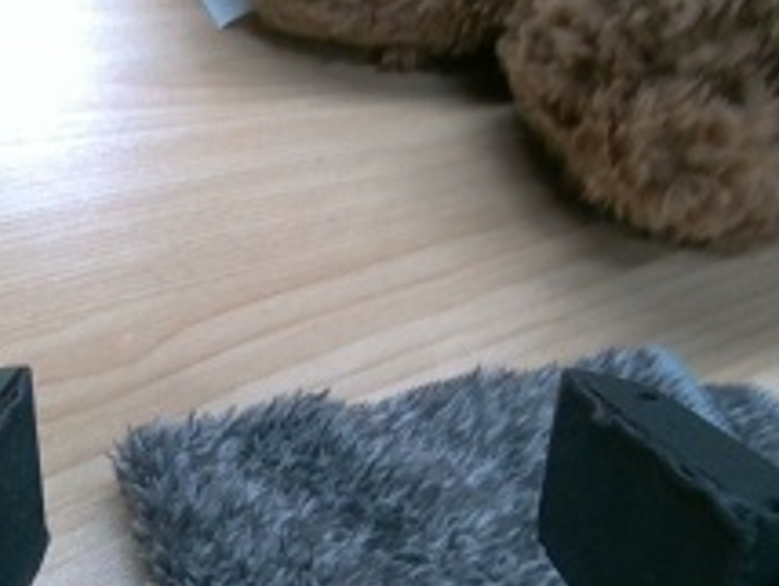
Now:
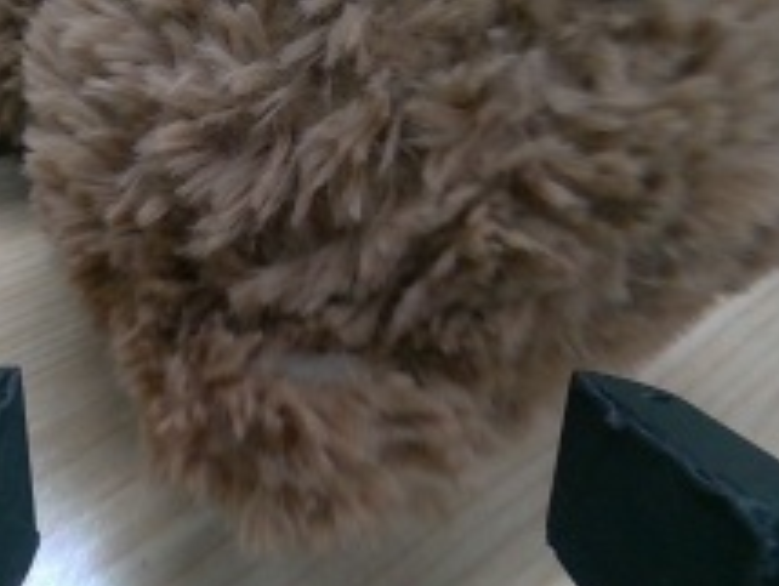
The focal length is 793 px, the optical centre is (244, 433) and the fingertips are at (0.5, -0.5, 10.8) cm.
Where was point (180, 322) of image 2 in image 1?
[639, 85]
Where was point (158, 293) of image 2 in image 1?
[632, 68]
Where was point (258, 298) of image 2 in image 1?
[698, 63]
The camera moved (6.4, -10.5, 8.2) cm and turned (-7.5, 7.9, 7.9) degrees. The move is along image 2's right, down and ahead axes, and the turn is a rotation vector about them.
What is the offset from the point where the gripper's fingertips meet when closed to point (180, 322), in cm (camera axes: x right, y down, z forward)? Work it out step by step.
Same point in image 1: (639, 85)
Lens distortion: small
Without the rotation = (639, 85) rotated by (7.5, -7.9, -7.9) degrees = (475, -69)
Shift in y = -69 - 322 = -391 px
Pixels from centre = -69 - 433 = -502 px
Depth = (focal length · move down - pixels from centre · move ahead) / shift = (793 · (-10.5) - (-502) · 8.2) / (-391) = (-8326.5 - (-4116.4)) / (-391) = -4210.1 / (-391) = 10.8 cm
Right of the camera = (x - centre x) · depth / focal length = (180 - 244) · 10.8 / 793 = -0.9 cm
Down from the camera = (y - centre y) · depth / focal length = (322 - 433) · 10.8 / 793 = -1.5 cm
From the fingertips = (right, down, depth) - fingertips = (-0.9, -1.5, 10.8) - (0.5, -0.5, 10.8) = (-1.4, -1.0, 0.0) cm
Would closing now pinch that exact spot? yes
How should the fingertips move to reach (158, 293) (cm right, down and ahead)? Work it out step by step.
Same point in image 1: (632, 68)
Lens distortion: small
Without the rotation = (632, 68) rotated by (7.5, -7.9, -7.9) degrees = (467, -87)
Shift in y = -87 - 293 = -380 px
Pixels from centre = -87 - 433 = -520 px
Depth = (focal length · move down - pixels from centre · move ahead) / shift = (793 · (-10.5) - (-520) · 8.2) / (-380) = (-8326.5 - (-4264)) / (-380) = -4062.5 / (-380) = 10.7 cm
Right of the camera = (x - centre x) · depth / focal length = (158 - 244) · 10.7 / 793 = -1.2 cm
Down from the camera = (y - centre y) · depth / focal length = (293 - 433) · 10.7 / 793 = -1.9 cm
From the fingertips = (right, down, depth) - fingertips = (-1.2, -1.9, 10.7) - (0.5, -0.5, 10.8) = (-1.7, -1.4, -0.1) cm
Would closing now pinch that exact spot? maybe
